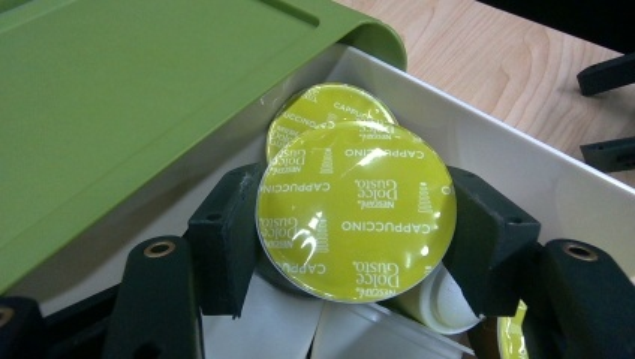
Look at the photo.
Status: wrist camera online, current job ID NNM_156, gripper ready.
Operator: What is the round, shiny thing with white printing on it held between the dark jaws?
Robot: It is a Nescafé Dolce Gusto cappuccino coffee capsule.
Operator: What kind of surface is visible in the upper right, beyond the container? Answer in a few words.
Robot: A light wood-grain surface
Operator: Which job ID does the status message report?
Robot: The status message reports job ID NNM_156.
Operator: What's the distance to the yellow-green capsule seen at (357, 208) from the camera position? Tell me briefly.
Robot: Roughly 0.074 m from the viewpoint.
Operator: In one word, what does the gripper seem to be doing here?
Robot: Grasping
